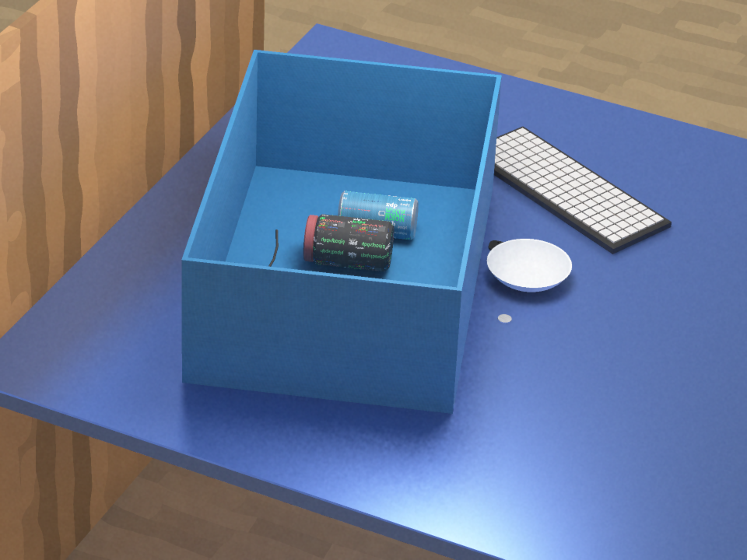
Query: Which object has the greater depth, point column 292, row 37 or the jar @ column 348, row 242?
Result: point column 292, row 37
Query: i need the depth for the can @ column 382, row 211
(in feet)
Result: approximately 13.4 feet
Query: How far back from the lens is point column 724, row 117, in feet?
Result: approximately 19.4 feet
Query: Could you check which is nearer to the camera, the keyboard @ column 573, row 192 or point column 277, row 32?
Result: the keyboard @ column 573, row 192
Query: For this image, is the bowl @ column 529, row 264 less than 30 feet away from the camera?
Result: yes
Query: Not the pixel distance, the real one: how far is point column 304, row 361 from the keyboard @ column 573, row 192, in feet?
Result: approximately 2.3 feet
Query: Given 9 feet, is point column 726, row 377 nearer the camera than that?
Result: no
Query: Point column 304, row 361 — depth, in feet?
Result: approximately 12.3 feet
